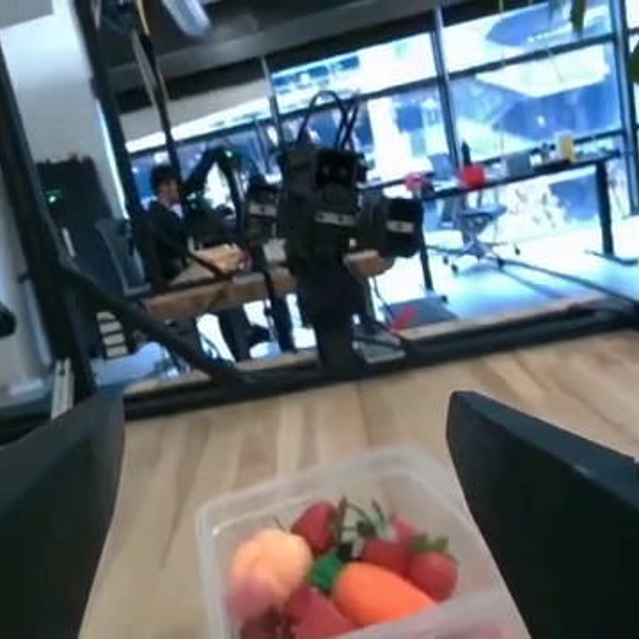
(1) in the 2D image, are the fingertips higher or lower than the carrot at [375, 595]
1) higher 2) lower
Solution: 1
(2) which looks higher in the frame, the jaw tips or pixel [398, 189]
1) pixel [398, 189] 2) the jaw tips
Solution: 1
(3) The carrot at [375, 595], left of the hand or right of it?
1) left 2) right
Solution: 2
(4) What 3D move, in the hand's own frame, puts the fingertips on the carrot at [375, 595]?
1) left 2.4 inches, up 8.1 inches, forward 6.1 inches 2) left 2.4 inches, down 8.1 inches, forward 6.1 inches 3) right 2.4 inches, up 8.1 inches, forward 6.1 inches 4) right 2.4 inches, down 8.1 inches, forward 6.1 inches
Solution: 4
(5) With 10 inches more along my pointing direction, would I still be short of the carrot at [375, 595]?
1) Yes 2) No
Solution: 2
